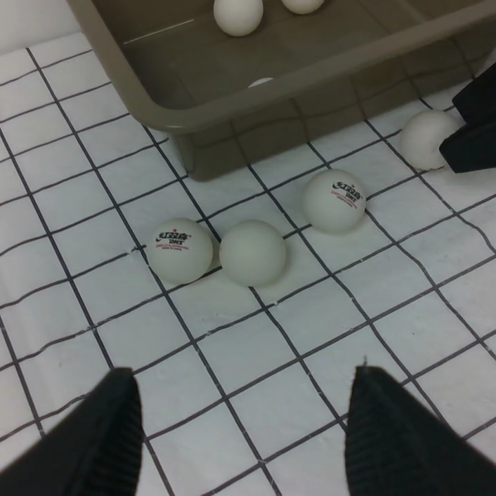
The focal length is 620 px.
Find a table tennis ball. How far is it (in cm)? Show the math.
Pixel: (253, 252)
Edges: (219, 253), (286, 253)
Size in pixels = 286 - 219 = 67 px
Real size ≈ 3.9 cm
Depth = focal length × real size / size in pixels = 620 × 3.9 / 67 = 36.1 cm
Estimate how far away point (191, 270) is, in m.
0.360
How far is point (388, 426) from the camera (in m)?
0.092
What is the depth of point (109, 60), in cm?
36.6
